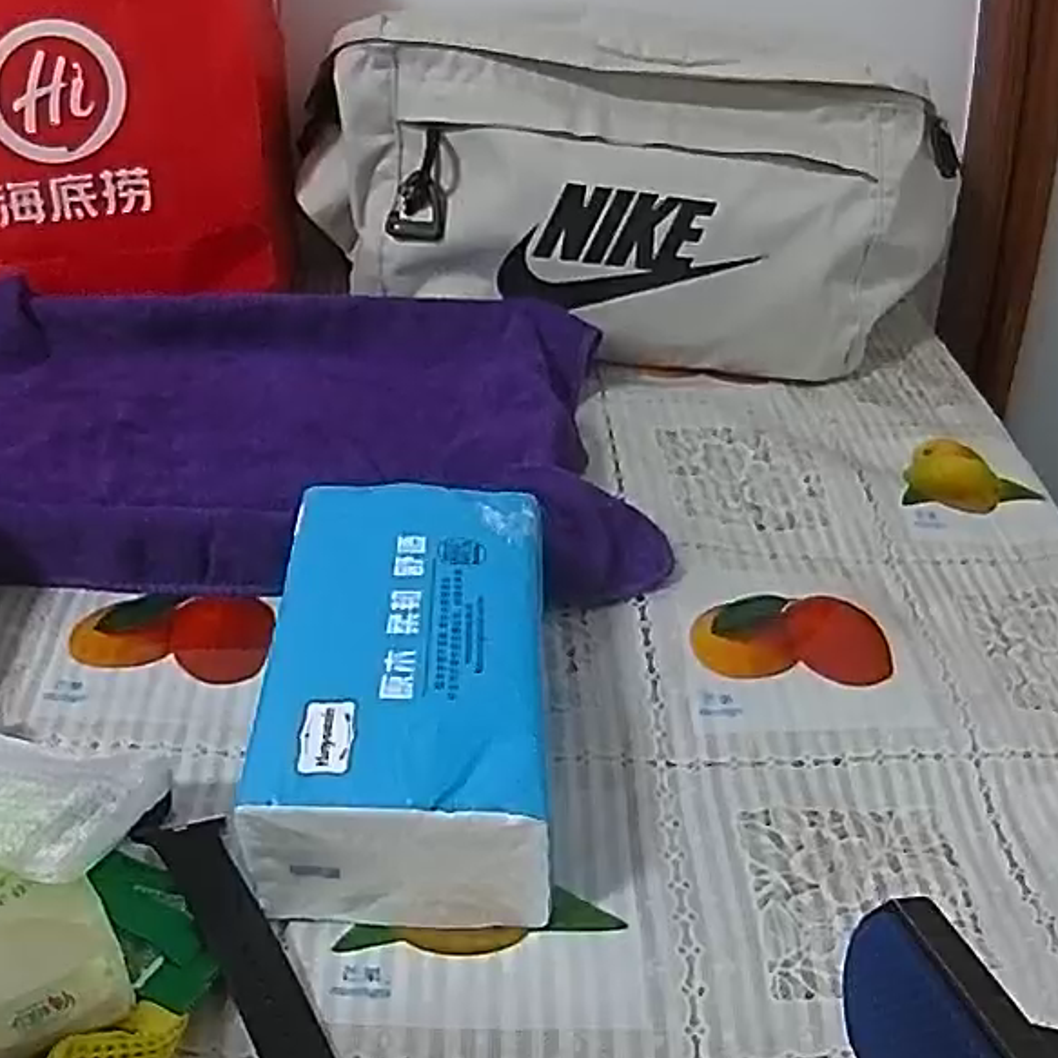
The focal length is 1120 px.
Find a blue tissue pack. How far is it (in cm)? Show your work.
Pixel: (394, 783)
Endpoints: (258, 706), (543, 706)
Size in pixels = 543 - 258 = 285 px
True size ≈ 8.4 cm
Depth = focal length * true size / size in pixels = 1120 * 8.4 / 285 = 33.0 cm
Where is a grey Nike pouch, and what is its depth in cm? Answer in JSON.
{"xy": [726, 200], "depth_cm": 54.4}
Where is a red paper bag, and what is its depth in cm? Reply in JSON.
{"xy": [71, 44], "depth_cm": 54.1}
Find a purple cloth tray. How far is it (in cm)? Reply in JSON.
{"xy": [111, 438], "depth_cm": 55.1}
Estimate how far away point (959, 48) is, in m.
0.64
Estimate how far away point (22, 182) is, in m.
0.59
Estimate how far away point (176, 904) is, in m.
0.33
